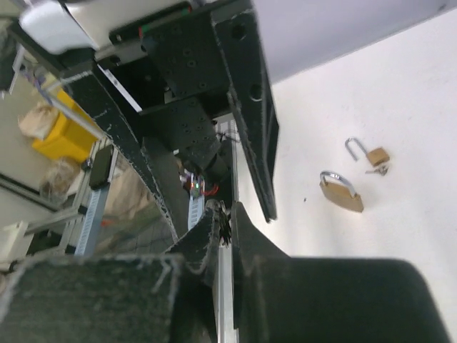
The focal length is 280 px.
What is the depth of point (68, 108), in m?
2.178
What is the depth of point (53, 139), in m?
2.359
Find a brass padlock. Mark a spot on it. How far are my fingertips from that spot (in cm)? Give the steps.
Where the fingertips would meet: at (226, 206), depth ≈ 14.9 cm
Brass padlock: at (343, 196), depth ≈ 43.8 cm
Ahead = object depth - fingertip depth = 43.8 - 14.9 = 28.9 cm
Right of the fingertips ≈ 18.2 cm
Down from the fingertips ≈ 1.8 cm
Straight-line distance = √(ahead² + right² + down²) = √(28.9² + 18.2² + 1.8²) = 34.2 cm
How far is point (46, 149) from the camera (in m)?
2.469
